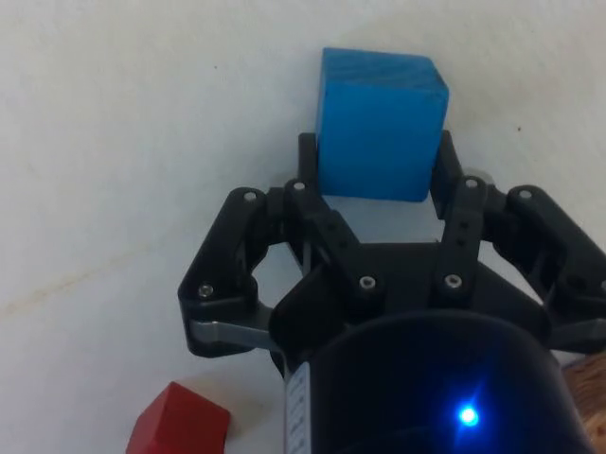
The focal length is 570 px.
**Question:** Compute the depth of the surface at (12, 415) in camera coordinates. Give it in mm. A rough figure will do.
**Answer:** 413

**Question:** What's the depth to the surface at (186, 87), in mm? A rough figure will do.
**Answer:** 278

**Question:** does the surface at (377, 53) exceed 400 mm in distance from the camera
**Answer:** No.

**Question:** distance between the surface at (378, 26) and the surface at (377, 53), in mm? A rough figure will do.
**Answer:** 11

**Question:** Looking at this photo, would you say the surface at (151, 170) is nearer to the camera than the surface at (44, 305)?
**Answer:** Yes.

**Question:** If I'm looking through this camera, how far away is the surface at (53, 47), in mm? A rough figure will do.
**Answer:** 269

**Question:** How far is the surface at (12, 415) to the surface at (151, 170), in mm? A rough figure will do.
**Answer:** 234

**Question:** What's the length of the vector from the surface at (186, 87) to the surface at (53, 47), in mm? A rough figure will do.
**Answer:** 62

